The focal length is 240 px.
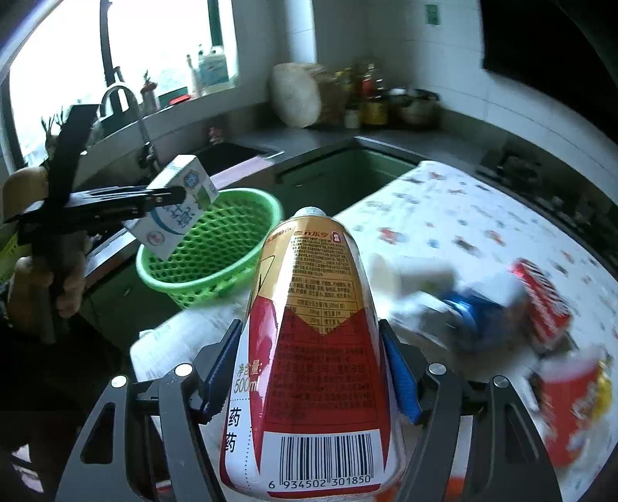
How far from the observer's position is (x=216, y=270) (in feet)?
1.818

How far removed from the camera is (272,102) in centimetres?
93.2

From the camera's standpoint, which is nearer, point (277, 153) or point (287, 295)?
point (287, 295)

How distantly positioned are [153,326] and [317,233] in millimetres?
632

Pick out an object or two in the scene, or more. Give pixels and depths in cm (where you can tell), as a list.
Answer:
- counter (309, 139): 76.6 cm
- red can (541, 297)
- blue-labelled bottle (471, 321): 17.2 cm
- red cup (572, 402)
- green mesh basket (216, 247)
- table (483, 216): 37.1 cm

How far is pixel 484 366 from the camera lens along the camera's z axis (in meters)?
0.188

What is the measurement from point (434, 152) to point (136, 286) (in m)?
0.971

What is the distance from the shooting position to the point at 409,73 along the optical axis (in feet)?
2.747

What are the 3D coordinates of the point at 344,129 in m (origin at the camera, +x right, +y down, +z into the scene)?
(0.146, -0.538, 0.847)

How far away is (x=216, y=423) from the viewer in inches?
7.01

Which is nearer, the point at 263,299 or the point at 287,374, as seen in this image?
the point at 287,374

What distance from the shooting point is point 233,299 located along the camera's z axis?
0.283m

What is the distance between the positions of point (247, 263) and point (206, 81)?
0.967 meters

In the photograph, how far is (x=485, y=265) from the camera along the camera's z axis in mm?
286

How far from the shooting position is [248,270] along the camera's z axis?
0.992 feet

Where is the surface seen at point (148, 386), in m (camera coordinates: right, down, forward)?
(-0.059, 0.046, 0.064)

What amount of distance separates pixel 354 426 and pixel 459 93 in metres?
1.290

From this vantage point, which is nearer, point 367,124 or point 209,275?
point 209,275
